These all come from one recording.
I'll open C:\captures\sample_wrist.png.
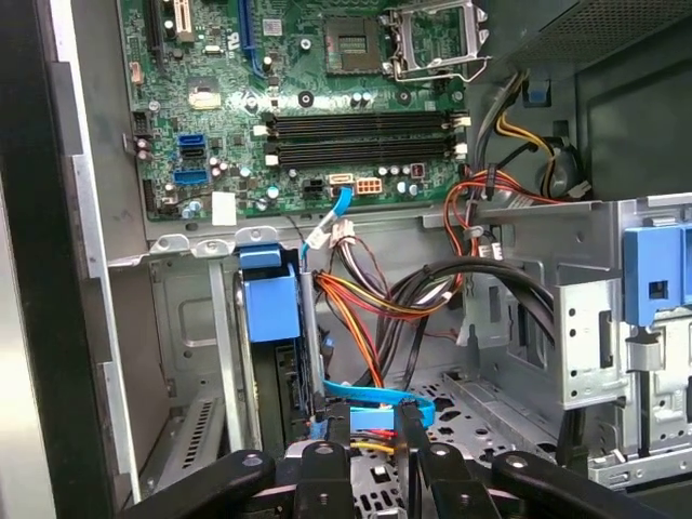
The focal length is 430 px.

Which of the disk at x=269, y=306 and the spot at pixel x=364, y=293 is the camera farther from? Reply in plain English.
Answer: Depth comparison of the disk at x=269, y=306 and the spot at pixel x=364, y=293: the farther is the spot at pixel x=364, y=293.
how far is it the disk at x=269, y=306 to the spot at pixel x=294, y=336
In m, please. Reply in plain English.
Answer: Between the disk at x=269, y=306 and the spot at pixel x=294, y=336, the distance is 0.02 m.
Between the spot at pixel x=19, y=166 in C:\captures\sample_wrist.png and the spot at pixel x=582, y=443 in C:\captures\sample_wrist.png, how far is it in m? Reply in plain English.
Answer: Between the spot at pixel x=582, y=443 in C:\captures\sample_wrist.png and the spot at pixel x=19, y=166 in C:\captures\sample_wrist.png, the distance is 0.29 m.
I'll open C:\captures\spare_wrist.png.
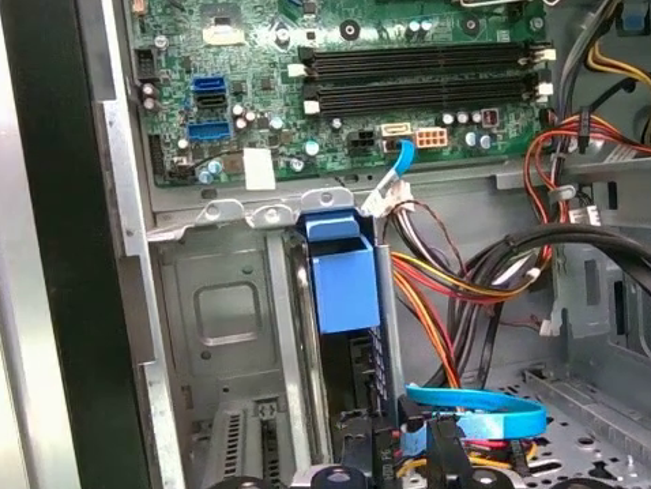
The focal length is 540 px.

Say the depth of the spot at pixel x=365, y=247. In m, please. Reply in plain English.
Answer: The picture puts the spot at pixel x=365, y=247 at a depth of 0.19 m.
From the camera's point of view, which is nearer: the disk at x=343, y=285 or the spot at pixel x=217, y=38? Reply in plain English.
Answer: In this photo, of the disk at x=343, y=285 and the spot at pixel x=217, y=38, the one closer to the camera is the disk at x=343, y=285.
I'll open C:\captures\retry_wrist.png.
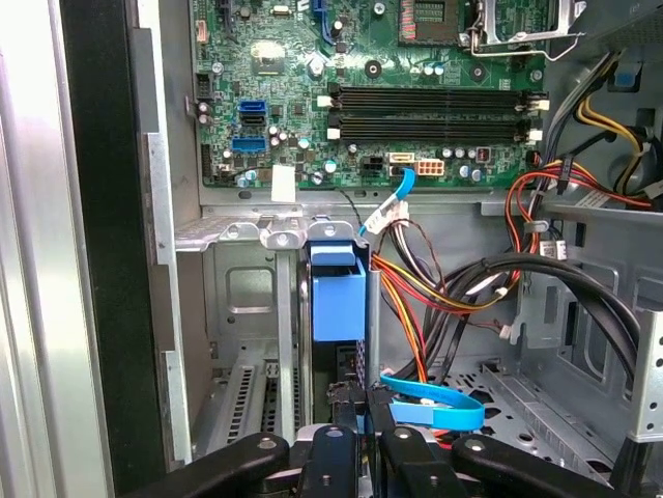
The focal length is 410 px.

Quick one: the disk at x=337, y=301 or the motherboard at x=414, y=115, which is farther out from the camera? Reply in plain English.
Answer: For the motherboard at x=414, y=115 versus the disk at x=337, y=301, the deeper object is the motherboard.
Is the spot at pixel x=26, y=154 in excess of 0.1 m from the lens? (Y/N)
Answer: Y.
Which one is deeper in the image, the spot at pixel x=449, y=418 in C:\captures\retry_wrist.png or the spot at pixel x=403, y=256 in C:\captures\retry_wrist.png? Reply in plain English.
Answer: For the spot at pixel x=403, y=256 in C:\captures\retry_wrist.png versus the spot at pixel x=449, y=418 in C:\captures\retry_wrist.png, the deeper object is the spot at pixel x=403, y=256 in C:\captures\retry_wrist.png.
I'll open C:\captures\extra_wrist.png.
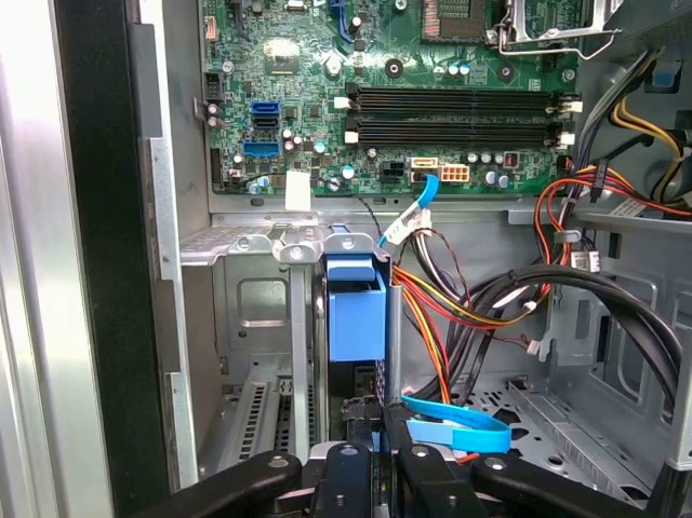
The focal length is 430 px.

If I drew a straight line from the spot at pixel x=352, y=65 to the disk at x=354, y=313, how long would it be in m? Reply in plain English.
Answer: The vector from the spot at pixel x=352, y=65 to the disk at x=354, y=313 has a length of 0.19 m.
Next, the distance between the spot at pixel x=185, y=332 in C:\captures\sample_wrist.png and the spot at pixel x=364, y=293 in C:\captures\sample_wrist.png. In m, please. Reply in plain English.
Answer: The 3D distance between the spot at pixel x=185, y=332 in C:\captures\sample_wrist.png and the spot at pixel x=364, y=293 in C:\captures\sample_wrist.png comes to 0.15 m.
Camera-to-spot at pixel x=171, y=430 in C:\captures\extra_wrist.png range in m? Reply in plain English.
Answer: The camera is separated from the spot at pixel x=171, y=430 in C:\captures\extra_wrist.png by 0.15 m.
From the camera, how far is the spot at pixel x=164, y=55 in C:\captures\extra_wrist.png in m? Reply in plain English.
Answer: The distance from the camera to the spot at pixel x=164, y=55 in C:\captures\extra_wrist.png comes out to 0.13 m.
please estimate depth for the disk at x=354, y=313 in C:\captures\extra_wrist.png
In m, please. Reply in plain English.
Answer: Relative to the camera, the disk at x=354, y=313 in C:\captures\extra_wrist.png sits at a depth of 0.16 m.
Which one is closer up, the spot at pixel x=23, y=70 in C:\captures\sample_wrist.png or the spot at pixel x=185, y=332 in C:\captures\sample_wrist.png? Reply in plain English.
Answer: Of the spot at pixel x=185, y=332 in C:\captures\sample_wrist.png and the spot at pixel x=23, y=70 in C:\captures\sample_wrist.png, the one nearer the lens is the spot at pixel x=23, y=70 in C:\captures\sample_wrist.png.
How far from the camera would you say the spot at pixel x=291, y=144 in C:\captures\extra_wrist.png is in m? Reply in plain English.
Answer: The distance from the camera to the spot at pixel x=291, y=144 in C:\captures\extra_wrist.png is 0.27 m.
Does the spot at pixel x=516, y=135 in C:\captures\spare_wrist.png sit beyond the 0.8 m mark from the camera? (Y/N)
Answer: N.
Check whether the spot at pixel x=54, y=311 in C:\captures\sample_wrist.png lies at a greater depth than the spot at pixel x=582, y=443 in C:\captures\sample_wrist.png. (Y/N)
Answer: N.
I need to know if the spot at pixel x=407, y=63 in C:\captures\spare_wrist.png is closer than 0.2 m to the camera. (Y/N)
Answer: N.
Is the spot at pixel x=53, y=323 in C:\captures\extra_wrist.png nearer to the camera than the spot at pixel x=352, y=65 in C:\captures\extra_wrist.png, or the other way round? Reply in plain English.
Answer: Looking at the spot at pixel x=352, y=65 in C:\captures\extra_wrist.png and the spot at pixel x=53, y=323 in C:\captures\extra_wrist.png, what sits nearer the lens is the spot at pixel x=53, y=323 in C:\captures\extra_wrist.png.
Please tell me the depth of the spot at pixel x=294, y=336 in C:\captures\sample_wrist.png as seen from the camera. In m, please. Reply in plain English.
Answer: The camera is separated from the spot at pixel x=294, y=336 in C:\captures\sample_wrist.png by 0.18 m.
